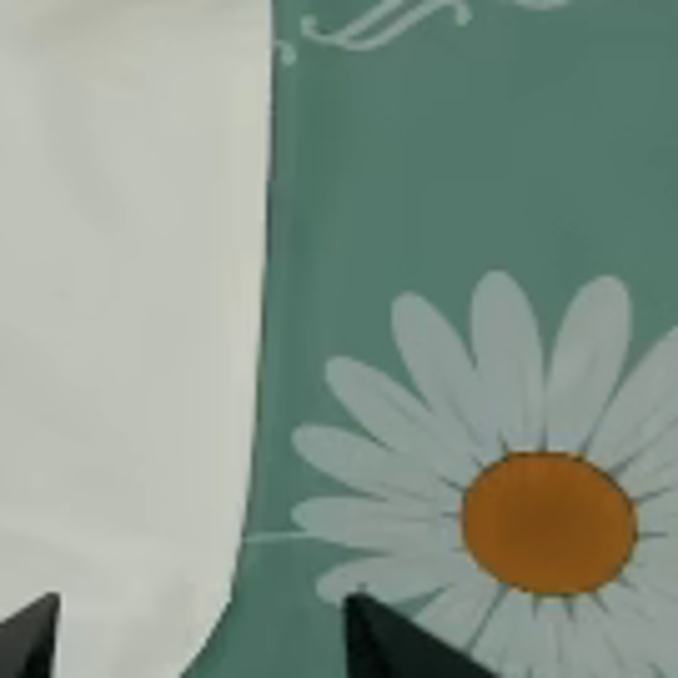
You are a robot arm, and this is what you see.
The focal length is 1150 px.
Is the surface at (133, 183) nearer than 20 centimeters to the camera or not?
no
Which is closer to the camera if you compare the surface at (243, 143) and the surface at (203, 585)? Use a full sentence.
The nearer to the camera, of the surface at (243, 143) and the surface at (203, 585), is the surface at (243, 143).
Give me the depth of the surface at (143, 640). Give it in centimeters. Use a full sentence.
The estimated depth of the surface at (143, 640) from the camera is 31.0 centimeters.
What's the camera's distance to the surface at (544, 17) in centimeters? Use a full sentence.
The picture puts the surface at (544, 17) at a depth of 22.9 centimeters.
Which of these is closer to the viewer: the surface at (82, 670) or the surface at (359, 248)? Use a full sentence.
In the depth comparison of the surface at (82, 670) and the surface at (359, 248), the closer one is the surface at (359, 248).
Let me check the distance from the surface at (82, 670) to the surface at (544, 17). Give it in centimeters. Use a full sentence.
Going straight from the surface at (82, 670) to the surface at (544, 17) covers 20.9 centimeters.
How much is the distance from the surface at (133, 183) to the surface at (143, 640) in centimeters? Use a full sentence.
Going straight from the surface at (133, 183) to the surface at (143, 640) covers 12.8 centimeters.
